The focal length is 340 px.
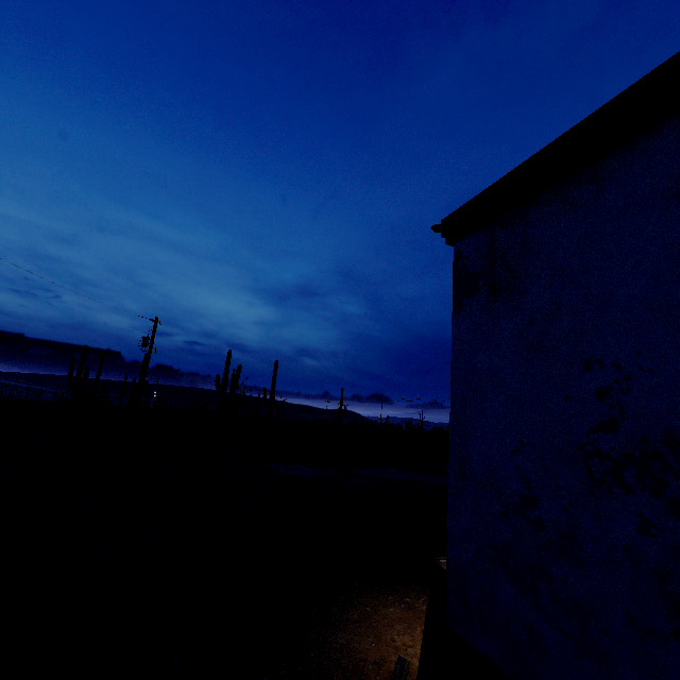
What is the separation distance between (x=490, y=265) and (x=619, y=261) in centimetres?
96

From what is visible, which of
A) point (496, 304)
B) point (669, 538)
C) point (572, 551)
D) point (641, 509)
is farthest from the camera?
point (496, 304)

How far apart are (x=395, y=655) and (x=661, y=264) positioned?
13.6 feet

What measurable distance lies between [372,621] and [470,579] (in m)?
2.30

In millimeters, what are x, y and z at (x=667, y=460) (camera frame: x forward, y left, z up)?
(1576, -1520, -559)

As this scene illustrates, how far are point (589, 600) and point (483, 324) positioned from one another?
178 centimetres

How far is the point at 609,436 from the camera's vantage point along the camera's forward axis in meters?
1.81

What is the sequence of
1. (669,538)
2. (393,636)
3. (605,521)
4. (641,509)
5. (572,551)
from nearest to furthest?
(669,538) < (641,509) < (605,521) < (572,551) < (393,636)

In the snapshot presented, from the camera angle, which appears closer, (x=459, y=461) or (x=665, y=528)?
(x=665, y=528)

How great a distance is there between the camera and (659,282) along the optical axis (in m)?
1.72

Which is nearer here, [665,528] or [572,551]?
[665,528]

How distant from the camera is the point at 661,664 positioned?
1484mm

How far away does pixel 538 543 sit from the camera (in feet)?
6.75

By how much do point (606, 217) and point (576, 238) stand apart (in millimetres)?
183

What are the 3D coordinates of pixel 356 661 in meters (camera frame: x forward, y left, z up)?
(3.35, -0.16, -3.16)

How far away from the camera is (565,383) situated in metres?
2.06

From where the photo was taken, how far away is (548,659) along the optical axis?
1.90m

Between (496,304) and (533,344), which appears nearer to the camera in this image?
(533,344)

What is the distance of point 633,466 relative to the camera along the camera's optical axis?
169 centimetres

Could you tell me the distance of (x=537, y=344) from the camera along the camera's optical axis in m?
2.28

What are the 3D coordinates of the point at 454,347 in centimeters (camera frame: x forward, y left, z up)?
(302, -101, -7)

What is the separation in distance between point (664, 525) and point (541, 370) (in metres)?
0.95

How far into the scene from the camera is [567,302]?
2135 millimetres
